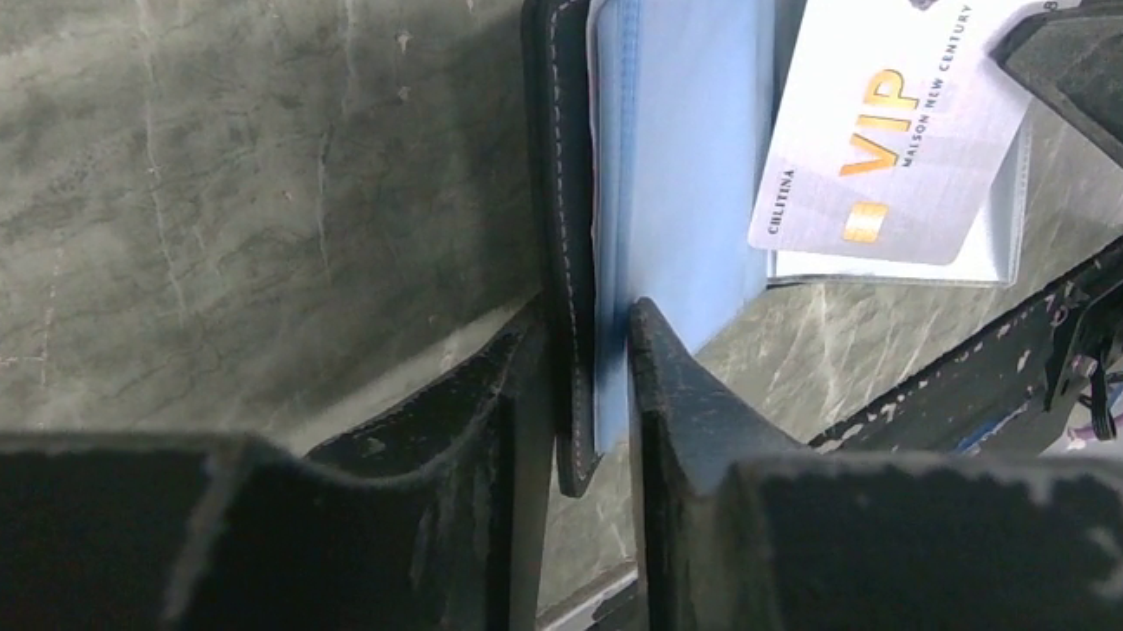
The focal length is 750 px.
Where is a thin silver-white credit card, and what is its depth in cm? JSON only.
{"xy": [905, 85], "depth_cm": 16.2}
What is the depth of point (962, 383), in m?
0.33
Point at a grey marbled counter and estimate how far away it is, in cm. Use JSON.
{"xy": [203, 111], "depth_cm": 11.1}
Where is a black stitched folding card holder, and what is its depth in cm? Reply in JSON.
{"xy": [558, 146], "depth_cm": 11.2}
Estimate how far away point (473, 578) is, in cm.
6.3
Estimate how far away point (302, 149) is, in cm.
12.1
